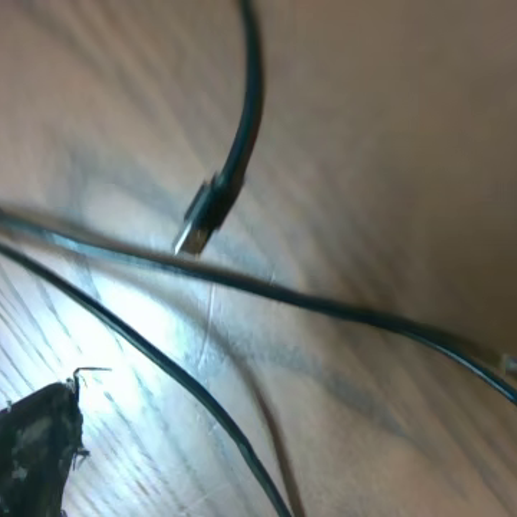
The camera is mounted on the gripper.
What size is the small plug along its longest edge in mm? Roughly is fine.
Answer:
about 33 millimeters
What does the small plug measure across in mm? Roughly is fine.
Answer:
about 16 millimeters
